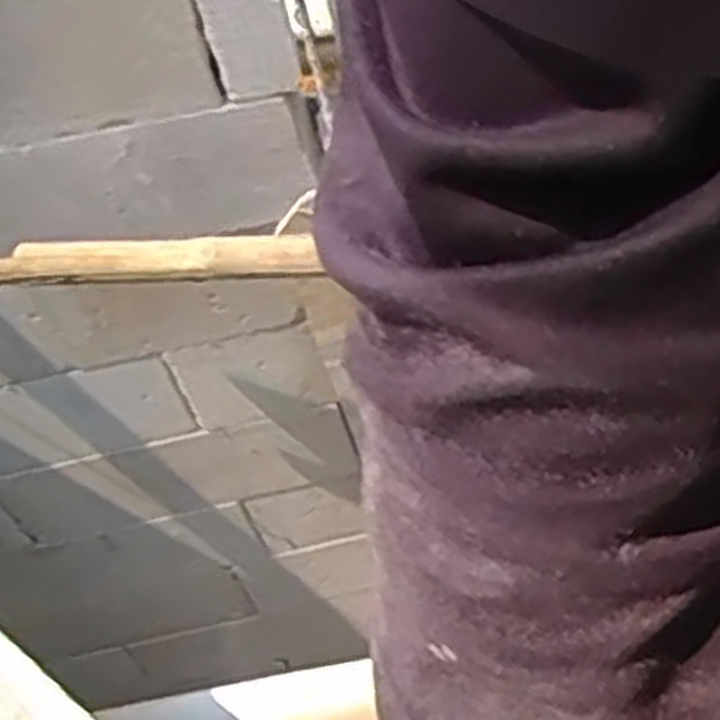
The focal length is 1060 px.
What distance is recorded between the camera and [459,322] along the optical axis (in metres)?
0.18

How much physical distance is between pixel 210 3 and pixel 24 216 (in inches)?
17.10

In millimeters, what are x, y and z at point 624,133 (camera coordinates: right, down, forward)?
(42, -36, 164)

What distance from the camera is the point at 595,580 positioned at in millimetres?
191

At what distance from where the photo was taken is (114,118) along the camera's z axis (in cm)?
148.0

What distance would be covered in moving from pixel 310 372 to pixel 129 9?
2.193 ft

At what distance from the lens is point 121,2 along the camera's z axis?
1350 millimetres

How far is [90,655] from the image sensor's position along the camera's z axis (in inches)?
93.11

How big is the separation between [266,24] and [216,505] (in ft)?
3.42

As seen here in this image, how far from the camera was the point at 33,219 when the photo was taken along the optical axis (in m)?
1.59

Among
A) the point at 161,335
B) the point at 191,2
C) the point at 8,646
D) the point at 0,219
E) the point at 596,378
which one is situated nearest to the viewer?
the point at 596,378

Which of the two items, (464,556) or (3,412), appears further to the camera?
(3,412)

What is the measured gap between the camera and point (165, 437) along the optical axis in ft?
6.59

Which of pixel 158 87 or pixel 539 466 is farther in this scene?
pixel 158 87

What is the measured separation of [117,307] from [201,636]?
39.82 inches

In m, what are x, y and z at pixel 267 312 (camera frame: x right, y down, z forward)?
(-0.137, -0.075, 1.745)

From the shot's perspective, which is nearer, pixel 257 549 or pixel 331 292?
pixel 331 292

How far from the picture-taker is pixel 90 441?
2.00m

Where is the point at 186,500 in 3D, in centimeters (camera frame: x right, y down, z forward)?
(-31.9, 27.1, 213.9)

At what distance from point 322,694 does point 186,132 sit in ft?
2.66

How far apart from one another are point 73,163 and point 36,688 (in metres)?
0.89

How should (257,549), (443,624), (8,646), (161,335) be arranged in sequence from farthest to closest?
(257,549)
(161,335)
(8,646)
(443,624)

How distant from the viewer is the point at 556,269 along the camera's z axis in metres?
0.17
